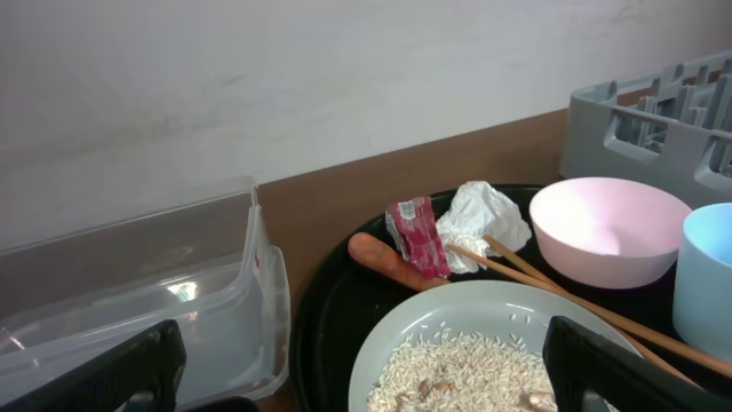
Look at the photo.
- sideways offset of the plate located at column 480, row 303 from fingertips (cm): right: 9.3
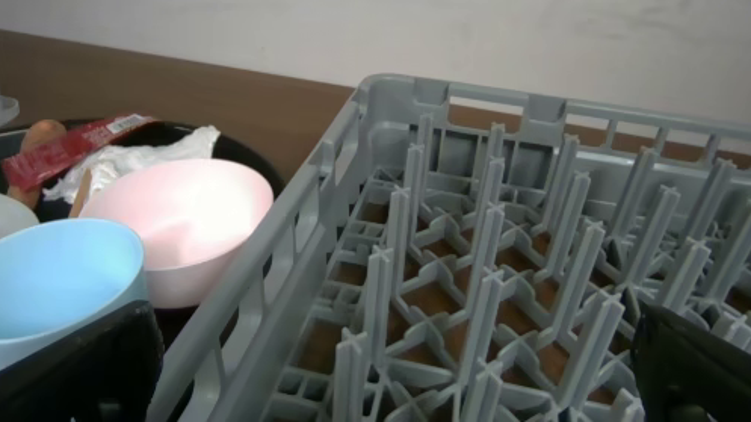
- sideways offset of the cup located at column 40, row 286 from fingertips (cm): left: 17.0
